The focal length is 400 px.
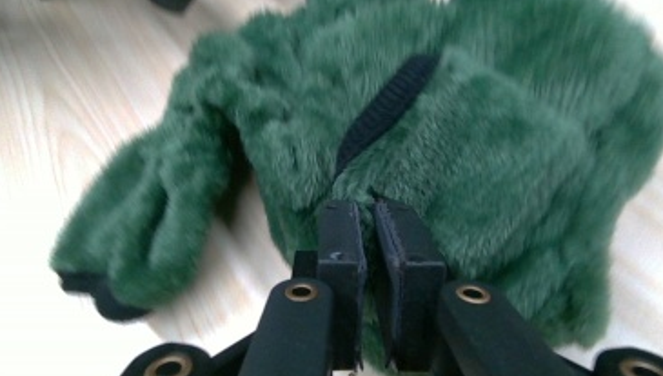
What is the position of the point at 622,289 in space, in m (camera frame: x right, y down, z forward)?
(0.104, 0.037, 0.141)

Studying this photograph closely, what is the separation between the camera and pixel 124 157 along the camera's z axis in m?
0.15

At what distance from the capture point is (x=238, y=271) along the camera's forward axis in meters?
0.16

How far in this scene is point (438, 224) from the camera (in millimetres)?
99

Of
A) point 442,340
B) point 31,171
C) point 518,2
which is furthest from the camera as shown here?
point 31,171

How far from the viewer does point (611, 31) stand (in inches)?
3.93

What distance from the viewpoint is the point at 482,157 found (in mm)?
99

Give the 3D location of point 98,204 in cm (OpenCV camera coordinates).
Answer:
(-8.2, 0.6, 13.7)

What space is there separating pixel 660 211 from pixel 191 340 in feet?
0.62

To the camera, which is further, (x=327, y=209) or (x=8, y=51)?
(x=8, y=51)

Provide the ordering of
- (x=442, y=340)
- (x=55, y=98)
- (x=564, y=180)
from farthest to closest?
(x=55, y=98) > (x=564, y=180) > (x=442, y=340)

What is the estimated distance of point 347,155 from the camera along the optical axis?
11.4cm

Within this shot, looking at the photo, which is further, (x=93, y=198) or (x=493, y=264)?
(x=93, y=198)

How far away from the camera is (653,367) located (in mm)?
55

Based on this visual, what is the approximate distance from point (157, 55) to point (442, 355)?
0.24 meters

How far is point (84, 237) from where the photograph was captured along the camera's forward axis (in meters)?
0.14

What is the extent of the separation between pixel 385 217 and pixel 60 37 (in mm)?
276

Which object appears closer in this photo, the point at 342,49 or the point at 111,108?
the point at 342,49

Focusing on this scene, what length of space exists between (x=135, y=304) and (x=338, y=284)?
3.55 inches

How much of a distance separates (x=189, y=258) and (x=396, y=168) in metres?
0.07

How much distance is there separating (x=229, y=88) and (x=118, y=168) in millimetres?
53

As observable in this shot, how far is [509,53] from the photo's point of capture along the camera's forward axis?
11.4 centimetres

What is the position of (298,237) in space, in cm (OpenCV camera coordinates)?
(-1.0, 1.5, 11.7)
